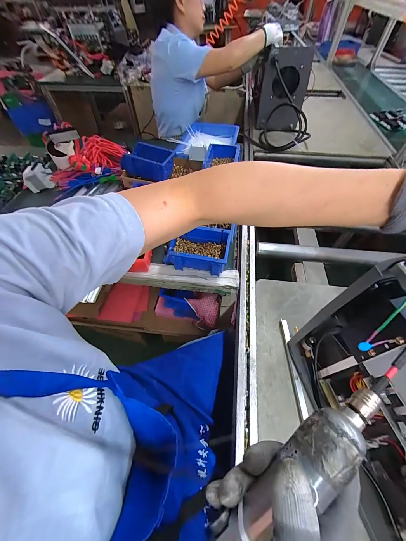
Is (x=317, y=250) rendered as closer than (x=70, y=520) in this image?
No

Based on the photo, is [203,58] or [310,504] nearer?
[310,504]

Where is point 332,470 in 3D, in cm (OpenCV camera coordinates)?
(9.2, 14.2, 15.5)

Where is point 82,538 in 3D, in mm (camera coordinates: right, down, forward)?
(-87, 194, 163)

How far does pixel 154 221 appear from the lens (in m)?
0.233

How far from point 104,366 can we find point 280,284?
457 millimetres

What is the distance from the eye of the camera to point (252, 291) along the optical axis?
0.573 meters

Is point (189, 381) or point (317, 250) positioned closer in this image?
point (189, 381)

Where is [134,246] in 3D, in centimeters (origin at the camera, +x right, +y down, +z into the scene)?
(-7.0, -2.5, 22.2)

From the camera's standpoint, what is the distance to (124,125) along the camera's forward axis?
7.004 feet

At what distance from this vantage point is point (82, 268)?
20.4cm

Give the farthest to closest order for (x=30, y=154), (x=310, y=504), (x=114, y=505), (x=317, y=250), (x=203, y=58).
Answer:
(x=30, y=154), (x=203, y=58), (x=317, y=250), (x=114, y=505), (x=310, y=504)

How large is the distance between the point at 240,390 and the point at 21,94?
2630 millimetres

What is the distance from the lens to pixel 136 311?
89.4cm

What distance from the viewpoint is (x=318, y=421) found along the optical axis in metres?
0.177

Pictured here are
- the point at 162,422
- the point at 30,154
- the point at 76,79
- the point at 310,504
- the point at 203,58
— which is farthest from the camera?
the point at 76,79

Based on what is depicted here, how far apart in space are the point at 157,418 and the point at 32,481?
12.6 centimetres

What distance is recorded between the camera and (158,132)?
1.270 m

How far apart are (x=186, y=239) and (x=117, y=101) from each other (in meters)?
2.179

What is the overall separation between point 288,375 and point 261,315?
0.445 feet

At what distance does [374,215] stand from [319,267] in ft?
2.605

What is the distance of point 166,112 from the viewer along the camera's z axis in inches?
45.05

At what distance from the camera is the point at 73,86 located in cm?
154.9
